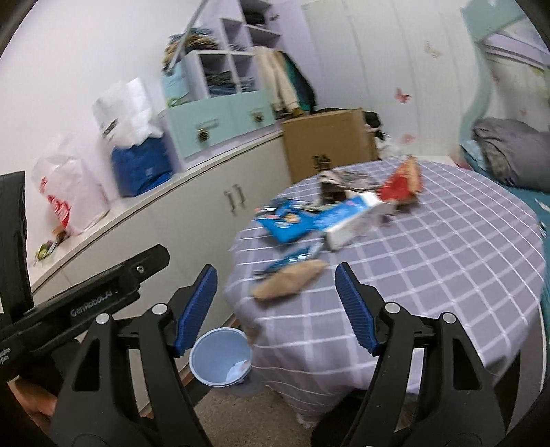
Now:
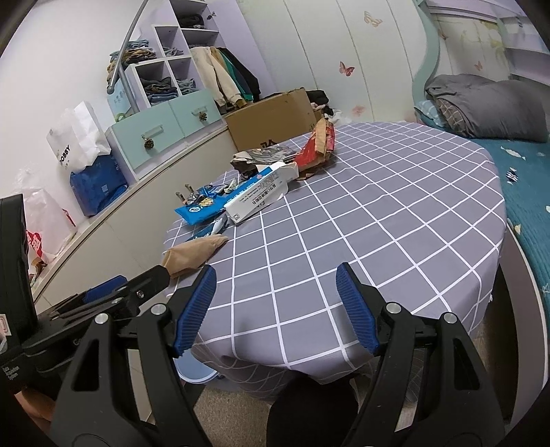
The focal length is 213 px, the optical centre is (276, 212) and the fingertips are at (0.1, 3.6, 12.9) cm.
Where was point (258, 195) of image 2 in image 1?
[357, 225]
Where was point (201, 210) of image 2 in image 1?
[290, 228]
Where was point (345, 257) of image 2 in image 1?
[441, 299]
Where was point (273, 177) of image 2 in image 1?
[374, 210]
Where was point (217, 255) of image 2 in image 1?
[319, 282]
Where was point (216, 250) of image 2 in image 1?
[317, 276]
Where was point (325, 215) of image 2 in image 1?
[421, 257]
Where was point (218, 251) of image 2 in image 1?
[319, 277]
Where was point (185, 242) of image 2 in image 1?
[291, 266]
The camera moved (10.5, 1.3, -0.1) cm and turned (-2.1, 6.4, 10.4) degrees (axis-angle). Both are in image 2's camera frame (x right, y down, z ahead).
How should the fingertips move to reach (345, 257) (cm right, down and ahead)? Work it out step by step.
In image 1: (441, 299)
Lens distortion: too large to triangulate
Depth by eye ≈ 17.4 cm
Right of the camera ≈ 6.0 cm
Down from the camera ≈ 3.9 cm
Offset = (right, down, depth) - fingertips = (6.0, 3.9, 17.4) - (0.1, 3.6, 12.9) = (5.9, 0.3, 4.5) cm
Between the fingers? no
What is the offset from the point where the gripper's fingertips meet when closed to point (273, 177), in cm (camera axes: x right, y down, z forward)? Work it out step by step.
In image 1: (374, 210)
Lens distortion: too large to triangulate
Depth by eye ≈ 29.0 cm
Right of the camera = (x - centre x) * depth / focal length = (273 - 276) * 29.0 / 213 = -0.4 cm
Down from the camera = (y - centre y) * depth / focal length = (177 - 212) * 29.0 / 213 = -4.8 cm
Offset = (right, down, depth) - fingertips = (-0.4, -4.8, 29.0) - (0.1, 3.6, 12.9) = (-0.5, -8.4, 16.1) cm
Between the fingers? no
